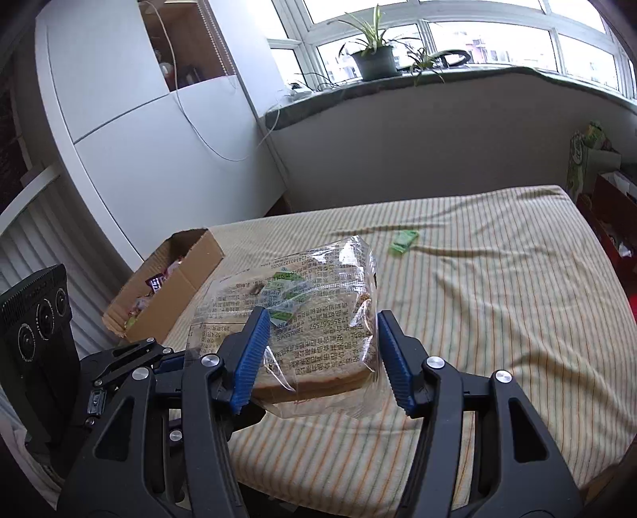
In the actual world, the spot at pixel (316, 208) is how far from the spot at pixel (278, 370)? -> roughly 924 millimetres
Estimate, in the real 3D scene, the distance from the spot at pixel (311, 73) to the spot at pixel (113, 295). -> roughly 1402 millimetres
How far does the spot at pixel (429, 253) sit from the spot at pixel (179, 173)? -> roughly 604 millimetres
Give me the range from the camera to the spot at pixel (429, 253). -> roughly 285 millimetres
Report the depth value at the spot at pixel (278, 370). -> roughly 97 millimetres
